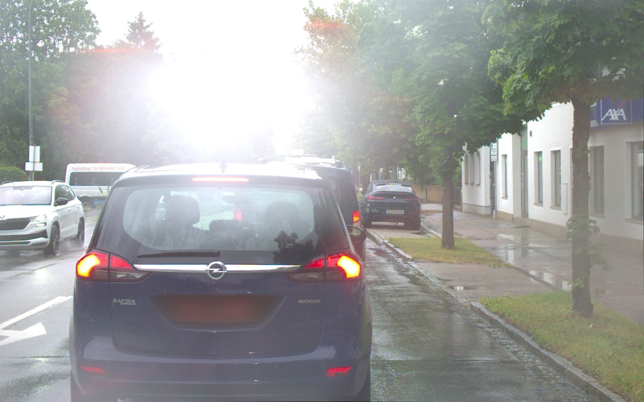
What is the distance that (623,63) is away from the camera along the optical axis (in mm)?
11700

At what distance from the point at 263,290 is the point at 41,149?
40863mm

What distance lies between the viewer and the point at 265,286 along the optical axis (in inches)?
246

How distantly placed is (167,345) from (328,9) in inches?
1915

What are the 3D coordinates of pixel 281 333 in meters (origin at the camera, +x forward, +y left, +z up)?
(6.24, 0.21, -0.73)

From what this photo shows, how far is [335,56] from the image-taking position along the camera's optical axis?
1948 inches

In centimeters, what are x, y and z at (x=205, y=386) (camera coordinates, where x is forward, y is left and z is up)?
(617, 61, -101)

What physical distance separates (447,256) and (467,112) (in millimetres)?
4426

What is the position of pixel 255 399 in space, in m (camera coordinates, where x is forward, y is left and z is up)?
(6.18, 0.35, -1.08)

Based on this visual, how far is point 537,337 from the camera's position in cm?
1080

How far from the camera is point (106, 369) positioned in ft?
20.5

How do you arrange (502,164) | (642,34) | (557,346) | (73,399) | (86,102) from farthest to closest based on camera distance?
(86,102) → (502,164) → (642,34) → (557,346) → (73,399)

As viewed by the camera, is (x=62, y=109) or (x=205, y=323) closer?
(x=205, y=323)

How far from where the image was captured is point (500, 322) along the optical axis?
494 inches

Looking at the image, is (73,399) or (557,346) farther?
(557,346)

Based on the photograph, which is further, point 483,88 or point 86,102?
point 86,102

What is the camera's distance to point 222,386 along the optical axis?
244 inches

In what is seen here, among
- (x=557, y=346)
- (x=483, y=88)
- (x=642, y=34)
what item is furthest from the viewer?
(x=483, y=88)

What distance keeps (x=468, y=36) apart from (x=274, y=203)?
17189 mm

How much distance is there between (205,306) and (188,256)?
29 centimetres

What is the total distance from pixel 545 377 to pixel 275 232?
12.1 ft

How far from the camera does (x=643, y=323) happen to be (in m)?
11.7

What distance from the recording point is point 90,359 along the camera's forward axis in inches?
244
